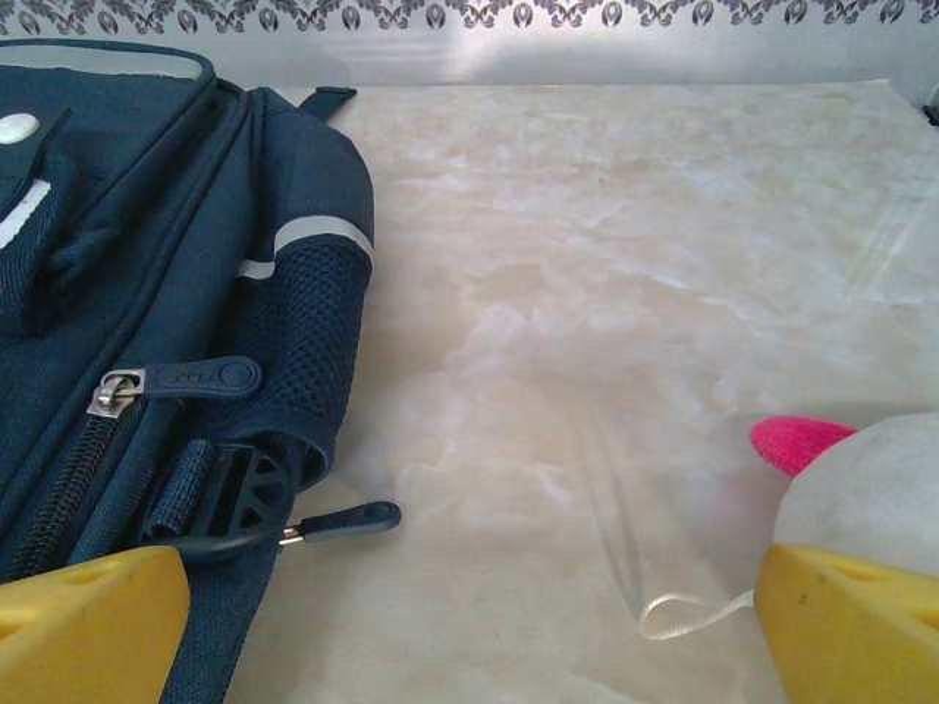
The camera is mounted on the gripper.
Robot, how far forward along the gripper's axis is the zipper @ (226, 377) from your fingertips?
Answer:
3.0 in
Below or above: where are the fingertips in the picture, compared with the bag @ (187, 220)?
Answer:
below
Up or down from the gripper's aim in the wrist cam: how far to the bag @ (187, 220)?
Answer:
up: 1.1 in
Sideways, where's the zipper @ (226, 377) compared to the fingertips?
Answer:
left: 2.7 in
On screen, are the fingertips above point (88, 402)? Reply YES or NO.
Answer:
NO
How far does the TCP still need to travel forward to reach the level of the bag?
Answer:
5.2 in
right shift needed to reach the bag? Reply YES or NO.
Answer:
NO
